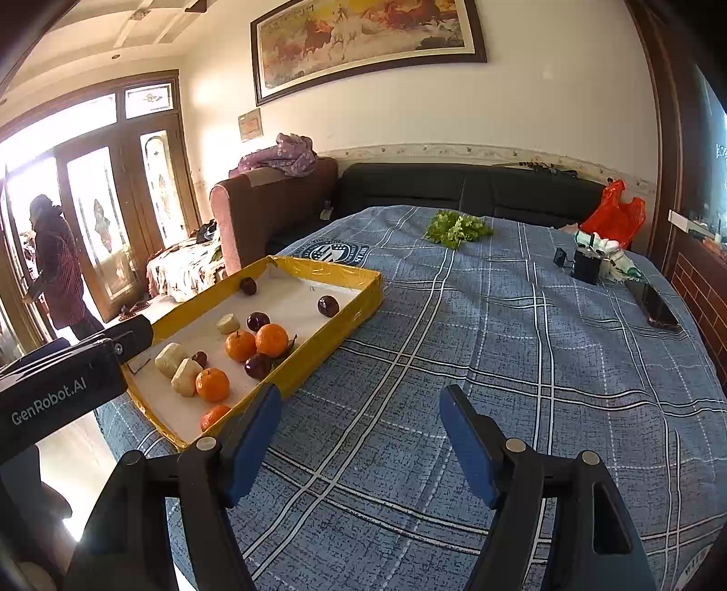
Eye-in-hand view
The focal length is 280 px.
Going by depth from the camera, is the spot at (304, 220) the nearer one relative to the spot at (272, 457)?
no
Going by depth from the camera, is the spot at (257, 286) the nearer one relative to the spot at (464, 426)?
no
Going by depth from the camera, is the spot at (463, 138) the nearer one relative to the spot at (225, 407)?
no
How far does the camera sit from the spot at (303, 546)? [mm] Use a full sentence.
The spot at (303, 546) appears at a camera distance of 122 mm.
